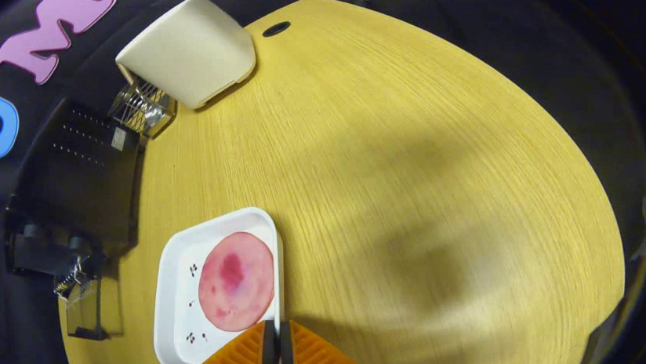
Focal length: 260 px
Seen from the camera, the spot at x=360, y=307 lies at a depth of 0.149 m.
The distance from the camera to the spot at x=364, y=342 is 0.135 m.
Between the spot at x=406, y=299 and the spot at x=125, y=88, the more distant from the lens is the spot at x=125, y=88.
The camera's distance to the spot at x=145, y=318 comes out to 0.213 m.
